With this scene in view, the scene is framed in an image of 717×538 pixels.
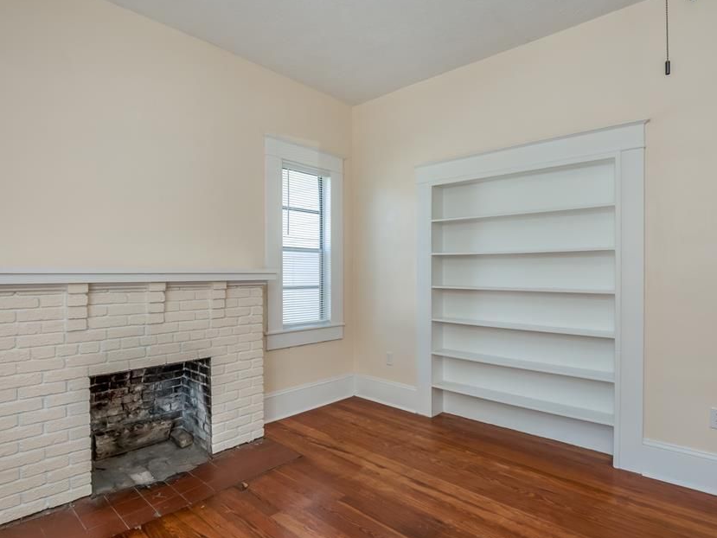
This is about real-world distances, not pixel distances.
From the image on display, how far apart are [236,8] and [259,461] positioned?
10.1 ft

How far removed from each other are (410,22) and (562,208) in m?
1.70

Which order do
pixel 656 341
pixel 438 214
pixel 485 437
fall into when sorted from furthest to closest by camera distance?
pixel 438 214, pixel 485 437, pixel 656 341

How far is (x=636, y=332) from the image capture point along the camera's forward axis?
2577 mm

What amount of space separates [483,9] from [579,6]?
0.62 meters

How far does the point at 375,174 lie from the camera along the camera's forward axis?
166 inches

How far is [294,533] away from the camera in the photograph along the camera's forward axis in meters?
2.11

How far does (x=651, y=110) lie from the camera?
2.54 meters

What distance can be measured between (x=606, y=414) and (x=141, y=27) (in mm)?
4197

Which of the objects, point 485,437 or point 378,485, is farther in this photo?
point 485,437

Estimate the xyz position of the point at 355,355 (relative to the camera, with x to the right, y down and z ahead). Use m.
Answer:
(-0.02, 0.92, 4.40)

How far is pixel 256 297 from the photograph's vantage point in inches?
130

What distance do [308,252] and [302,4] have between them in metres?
2.04

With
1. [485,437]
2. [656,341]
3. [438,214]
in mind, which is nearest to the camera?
[656,341]

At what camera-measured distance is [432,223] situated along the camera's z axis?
146 inches

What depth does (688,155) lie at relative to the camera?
2406mm

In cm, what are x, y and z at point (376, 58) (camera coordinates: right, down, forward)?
(16, -172, 342)

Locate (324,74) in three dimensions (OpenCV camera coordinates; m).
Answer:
(-0.29, -1.72, 3.74)

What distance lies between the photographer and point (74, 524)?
225 centimetres

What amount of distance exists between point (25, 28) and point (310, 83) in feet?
6.71

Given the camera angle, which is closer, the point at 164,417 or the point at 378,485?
the point at 378,485

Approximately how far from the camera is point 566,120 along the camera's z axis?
292 cm
